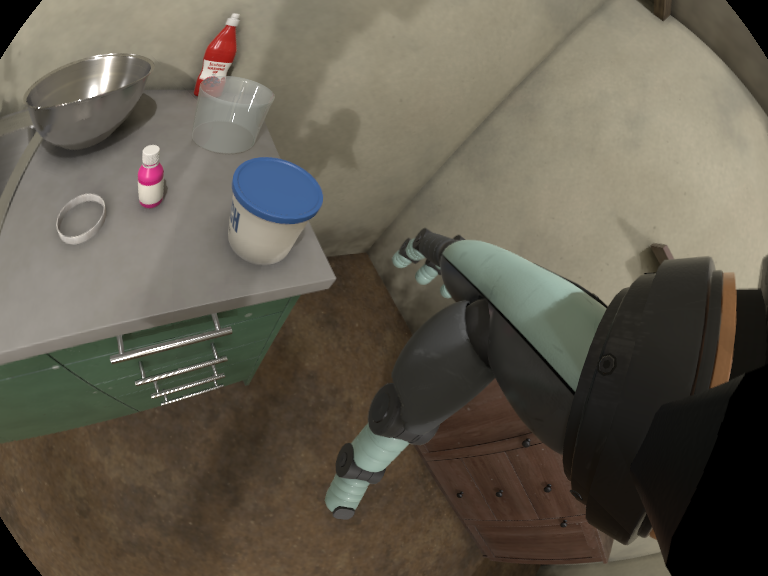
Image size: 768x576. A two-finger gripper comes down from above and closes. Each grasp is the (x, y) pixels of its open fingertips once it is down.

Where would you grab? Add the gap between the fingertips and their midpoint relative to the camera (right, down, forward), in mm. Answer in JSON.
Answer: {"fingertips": [[128, 182], [172, 161]], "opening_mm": 71, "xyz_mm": [-296, -149, 228]}

